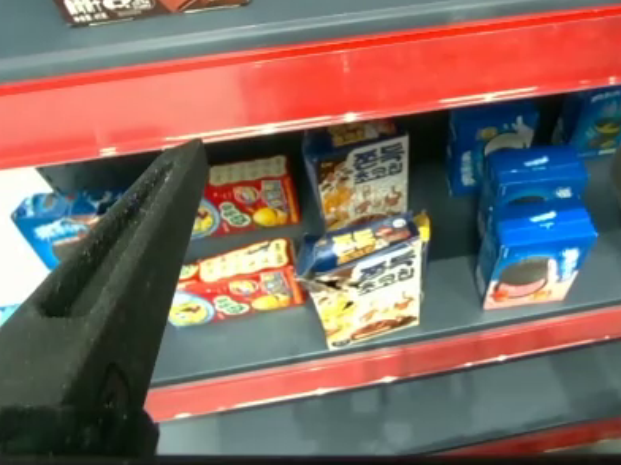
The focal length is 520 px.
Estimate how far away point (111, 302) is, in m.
0.08
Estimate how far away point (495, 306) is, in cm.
54.4
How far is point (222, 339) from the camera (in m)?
0.54
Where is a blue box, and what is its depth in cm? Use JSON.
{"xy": [490, 127], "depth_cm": 57.9}
